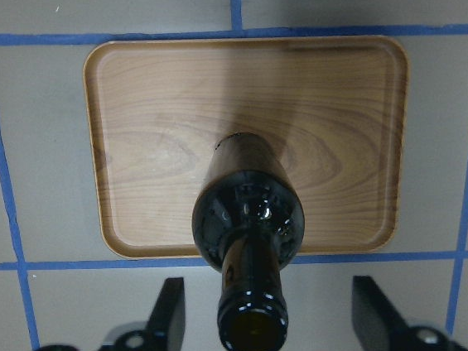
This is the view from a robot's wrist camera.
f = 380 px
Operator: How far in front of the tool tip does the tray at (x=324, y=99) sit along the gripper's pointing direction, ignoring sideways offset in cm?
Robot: Roughly 22.8 centimeters ahead of the tips.
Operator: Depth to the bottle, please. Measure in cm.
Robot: 21.3 centimeters or so.
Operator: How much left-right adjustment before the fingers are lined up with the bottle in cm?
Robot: Best guess: 0.6 centimeters to the left.
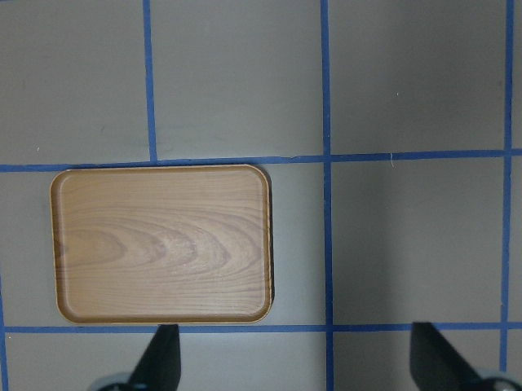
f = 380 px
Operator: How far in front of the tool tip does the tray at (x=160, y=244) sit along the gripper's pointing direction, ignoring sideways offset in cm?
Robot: Roughly 37.4 centimeters ahead of the tips.
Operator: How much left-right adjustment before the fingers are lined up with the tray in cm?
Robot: Best guess: 15.9 centimeters to the left.
